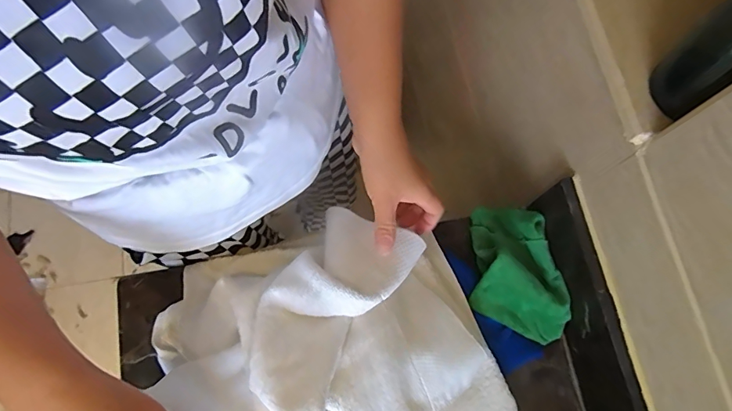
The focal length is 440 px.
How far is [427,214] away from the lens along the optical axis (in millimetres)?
452

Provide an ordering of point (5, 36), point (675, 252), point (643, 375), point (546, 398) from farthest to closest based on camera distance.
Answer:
point (546, 398) → point (643, 375) → point (675, 252) → point (5, 36)

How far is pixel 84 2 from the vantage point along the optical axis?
0.168 m

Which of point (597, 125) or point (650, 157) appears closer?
point (650, 157)

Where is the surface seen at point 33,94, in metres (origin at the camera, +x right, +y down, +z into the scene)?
(-0.131, -0.044, 0.176)

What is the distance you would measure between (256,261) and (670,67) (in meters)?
0.424

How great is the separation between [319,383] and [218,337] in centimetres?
13.3

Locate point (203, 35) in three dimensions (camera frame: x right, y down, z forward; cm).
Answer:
(-7.0, -7.3, 19.4)

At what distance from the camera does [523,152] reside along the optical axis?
56.8cm

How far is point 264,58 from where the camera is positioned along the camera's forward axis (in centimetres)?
24.8

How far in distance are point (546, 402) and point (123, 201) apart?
0.479 meters

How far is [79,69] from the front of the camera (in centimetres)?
17.8

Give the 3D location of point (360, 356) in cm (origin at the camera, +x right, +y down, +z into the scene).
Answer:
(-0.5, 13.4, 38.6)

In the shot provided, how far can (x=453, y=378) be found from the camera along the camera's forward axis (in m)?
0.435

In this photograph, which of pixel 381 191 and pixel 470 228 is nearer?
pixel 381 191

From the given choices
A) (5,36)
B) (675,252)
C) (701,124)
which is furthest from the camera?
(675,252)

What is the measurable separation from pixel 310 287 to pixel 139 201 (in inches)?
6.16

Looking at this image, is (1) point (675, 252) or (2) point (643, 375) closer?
(1) point (675, 252)

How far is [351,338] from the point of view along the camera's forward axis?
39.2 cm

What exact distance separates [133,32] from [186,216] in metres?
0.214

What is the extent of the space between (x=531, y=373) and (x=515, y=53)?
37.9 centimetres

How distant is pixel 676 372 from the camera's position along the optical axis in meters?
0.374

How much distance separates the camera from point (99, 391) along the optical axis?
0.295 meters
